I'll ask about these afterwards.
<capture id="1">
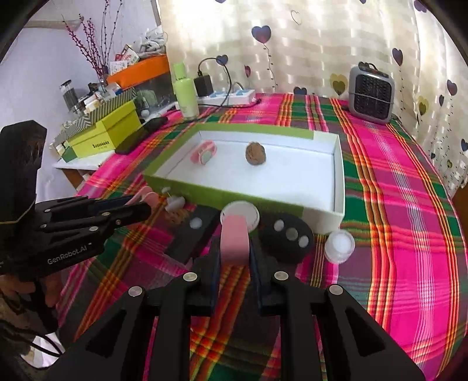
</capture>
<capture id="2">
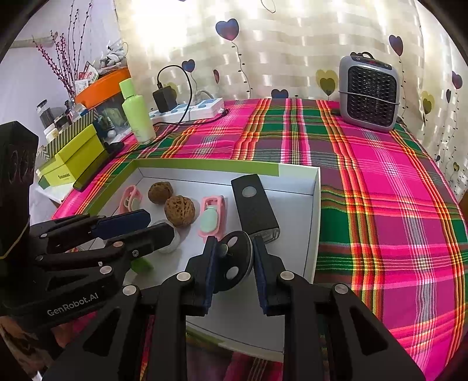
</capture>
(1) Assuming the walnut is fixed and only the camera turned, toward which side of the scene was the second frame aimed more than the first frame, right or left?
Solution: Right.
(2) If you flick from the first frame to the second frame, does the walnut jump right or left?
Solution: Left.
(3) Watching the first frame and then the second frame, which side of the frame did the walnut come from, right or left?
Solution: Right.
